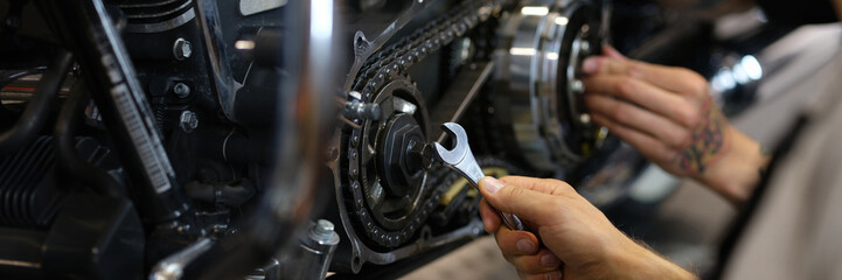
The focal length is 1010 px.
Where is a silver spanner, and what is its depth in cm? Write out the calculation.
Position in the image: (467, 165)
Endpoints: (442, 125), (515, 229)
Apparent size = sqrt((515 - 442)^2 + (229 - 125)^2) = 127 px
Real size: about 11.5 cm
Distance from the camera = focal length * real size / apparent size = 1010 * 11.5 / 127 = 91.5 cm
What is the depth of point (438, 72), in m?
1.112
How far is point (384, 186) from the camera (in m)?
0.956
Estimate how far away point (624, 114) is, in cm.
122.9
